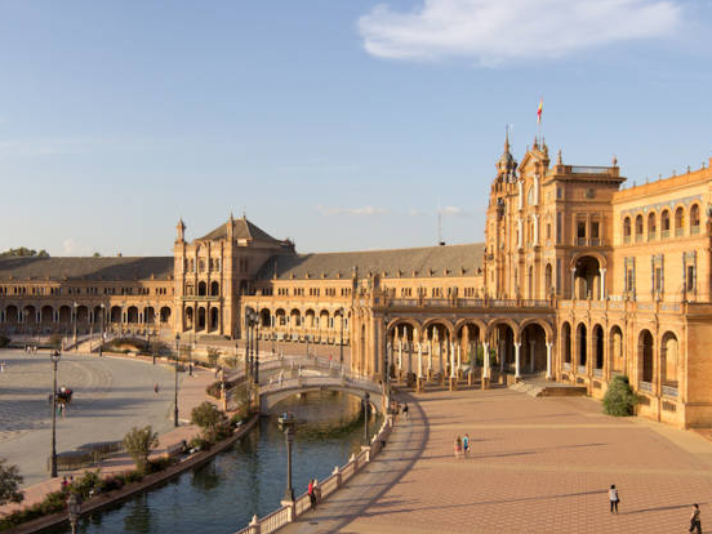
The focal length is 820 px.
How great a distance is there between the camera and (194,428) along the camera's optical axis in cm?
5223

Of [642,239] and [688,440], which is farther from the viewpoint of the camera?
[642,239]

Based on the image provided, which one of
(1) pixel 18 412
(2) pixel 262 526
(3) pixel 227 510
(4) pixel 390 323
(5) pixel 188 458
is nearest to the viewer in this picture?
(2) pixel 262 526

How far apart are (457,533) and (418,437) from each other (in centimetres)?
1794

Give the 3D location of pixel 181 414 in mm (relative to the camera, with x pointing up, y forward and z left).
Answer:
(-10662, 58548, 12598)

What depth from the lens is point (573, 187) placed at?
7085 centimetres

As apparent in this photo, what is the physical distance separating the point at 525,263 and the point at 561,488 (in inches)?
1719

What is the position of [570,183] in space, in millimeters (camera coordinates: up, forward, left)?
(7123, 70727, -18464)

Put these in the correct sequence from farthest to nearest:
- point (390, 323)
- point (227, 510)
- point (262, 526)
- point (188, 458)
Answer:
1. point (390, 323)
2. point (188, 458)
3. point (227, 510)
4. point (262, 526)

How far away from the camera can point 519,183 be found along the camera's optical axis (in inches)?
3104

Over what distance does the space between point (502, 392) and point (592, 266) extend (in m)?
16.2

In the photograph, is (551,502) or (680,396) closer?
(551,502)

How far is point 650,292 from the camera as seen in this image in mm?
66174

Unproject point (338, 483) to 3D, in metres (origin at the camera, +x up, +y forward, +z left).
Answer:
(-9.13, 34.27, 0.73)

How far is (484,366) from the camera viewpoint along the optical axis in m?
67.7

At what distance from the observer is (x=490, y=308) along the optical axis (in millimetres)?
69061

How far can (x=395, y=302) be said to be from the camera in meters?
68.7

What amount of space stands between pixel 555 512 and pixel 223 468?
20.4m

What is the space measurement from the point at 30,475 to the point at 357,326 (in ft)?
132

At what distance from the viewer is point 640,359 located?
186 ft

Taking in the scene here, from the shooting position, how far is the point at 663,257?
2512 inches

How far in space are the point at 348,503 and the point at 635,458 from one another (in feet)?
53.6

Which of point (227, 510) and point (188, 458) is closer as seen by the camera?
point (227, 510)
